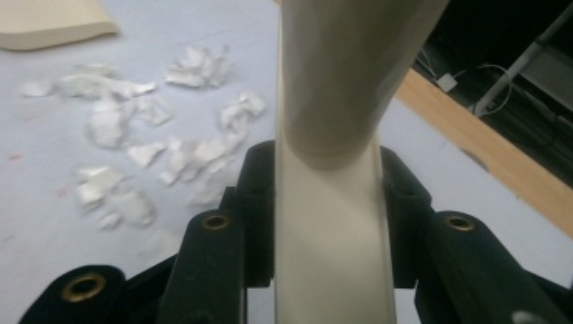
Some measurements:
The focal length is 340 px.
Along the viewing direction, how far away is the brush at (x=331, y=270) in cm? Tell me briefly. It's 7.7 cm away.
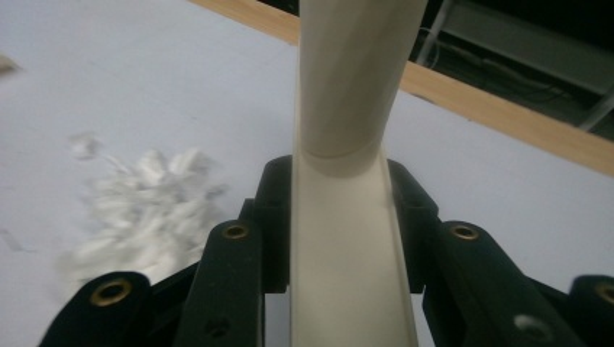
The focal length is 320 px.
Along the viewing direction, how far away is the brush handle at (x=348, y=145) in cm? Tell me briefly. It's 8.9 cm away.
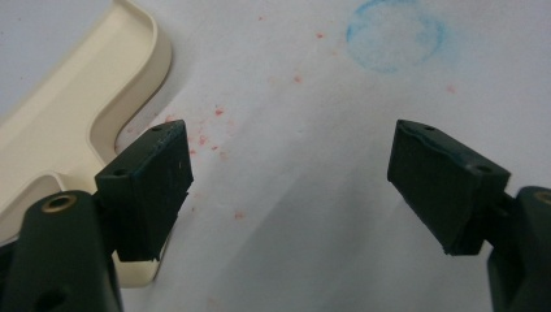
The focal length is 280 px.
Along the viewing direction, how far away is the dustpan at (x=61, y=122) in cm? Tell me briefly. It's 18.7 cm away.
